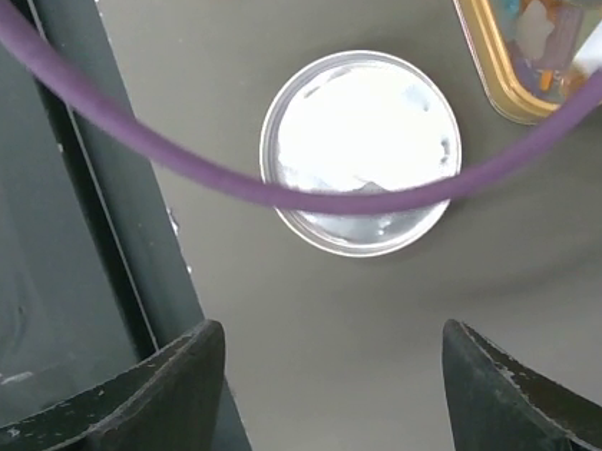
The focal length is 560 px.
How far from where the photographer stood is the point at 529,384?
97mm

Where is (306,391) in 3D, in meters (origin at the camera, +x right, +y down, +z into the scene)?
(0.003, 0.082, 0.273)

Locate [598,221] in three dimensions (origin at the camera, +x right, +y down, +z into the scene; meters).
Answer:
(0.131, -0.002, 0.237)

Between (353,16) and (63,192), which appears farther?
(63,192)

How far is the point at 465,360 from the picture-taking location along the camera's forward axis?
4.75 inches

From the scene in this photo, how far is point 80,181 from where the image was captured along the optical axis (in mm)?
287

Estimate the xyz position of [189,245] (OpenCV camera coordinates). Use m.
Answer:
(-0.053, 0.010, 0.276)

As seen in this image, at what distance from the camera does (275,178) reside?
10.24 inches

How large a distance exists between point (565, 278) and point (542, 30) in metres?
0.11

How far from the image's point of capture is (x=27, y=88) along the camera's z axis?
0.28 meters

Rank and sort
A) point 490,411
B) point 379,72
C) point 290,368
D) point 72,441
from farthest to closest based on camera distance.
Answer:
point 290,368, point 379,72, point 490,411, point 72,441

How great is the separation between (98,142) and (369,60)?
0.464ft

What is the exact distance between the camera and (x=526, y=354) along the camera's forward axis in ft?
0.82

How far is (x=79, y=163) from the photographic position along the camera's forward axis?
0.950 feet

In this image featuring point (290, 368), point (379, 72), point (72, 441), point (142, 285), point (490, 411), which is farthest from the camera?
point (142, 285)

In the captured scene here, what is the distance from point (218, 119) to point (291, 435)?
0.520 feet

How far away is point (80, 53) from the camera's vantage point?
287 mm

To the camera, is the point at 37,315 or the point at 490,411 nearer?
the point at 490,411

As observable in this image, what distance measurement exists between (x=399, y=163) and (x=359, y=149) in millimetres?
19

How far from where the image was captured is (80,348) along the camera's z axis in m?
0.29

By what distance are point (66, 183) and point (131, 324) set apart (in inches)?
2.98

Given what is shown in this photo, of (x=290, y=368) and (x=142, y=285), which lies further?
(x=142, y=285)

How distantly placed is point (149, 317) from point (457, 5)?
0.21 m
